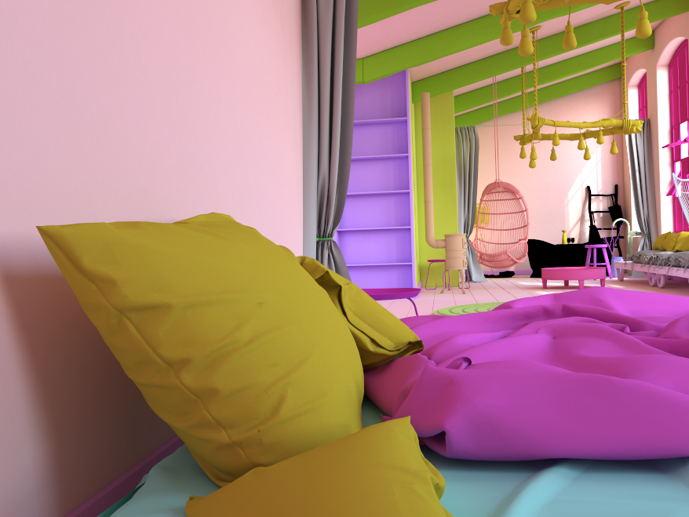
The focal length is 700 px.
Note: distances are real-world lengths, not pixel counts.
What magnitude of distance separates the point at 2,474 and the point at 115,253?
1.60ft

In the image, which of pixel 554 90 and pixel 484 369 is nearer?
pixel 484 369

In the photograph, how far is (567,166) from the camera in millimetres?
14003

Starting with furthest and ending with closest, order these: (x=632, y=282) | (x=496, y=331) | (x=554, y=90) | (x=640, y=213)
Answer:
(x=554, y=90) → (x=640, y=213) → (x=632, y=282) → (x=496, y=331)

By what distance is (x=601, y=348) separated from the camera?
194 cm

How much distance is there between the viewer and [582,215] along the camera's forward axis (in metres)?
14.0

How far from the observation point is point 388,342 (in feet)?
7.12

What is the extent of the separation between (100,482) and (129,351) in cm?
57

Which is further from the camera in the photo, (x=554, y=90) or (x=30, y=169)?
(x=554, y=90)

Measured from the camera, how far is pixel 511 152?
14148 mm

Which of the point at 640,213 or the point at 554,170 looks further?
the point at 554,170

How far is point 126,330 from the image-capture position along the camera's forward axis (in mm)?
1339

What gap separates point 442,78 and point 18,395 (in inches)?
371

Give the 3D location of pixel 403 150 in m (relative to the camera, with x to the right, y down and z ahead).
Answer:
(0.79, -1.44, 9.25)

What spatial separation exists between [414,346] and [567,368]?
0.50 metres

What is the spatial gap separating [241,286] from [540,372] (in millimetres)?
660

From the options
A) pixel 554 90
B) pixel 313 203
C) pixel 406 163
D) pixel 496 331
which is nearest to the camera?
pixel 496 331

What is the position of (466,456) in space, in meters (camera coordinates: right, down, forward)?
(0.25, 0.41, 1.45)

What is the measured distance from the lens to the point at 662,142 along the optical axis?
11.6 meters

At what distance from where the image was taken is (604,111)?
45.6ft

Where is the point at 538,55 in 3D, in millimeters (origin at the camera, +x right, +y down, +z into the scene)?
(2765, -2895, 9943)

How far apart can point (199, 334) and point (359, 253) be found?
26.3 feet

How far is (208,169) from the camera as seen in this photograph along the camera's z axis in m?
2.62
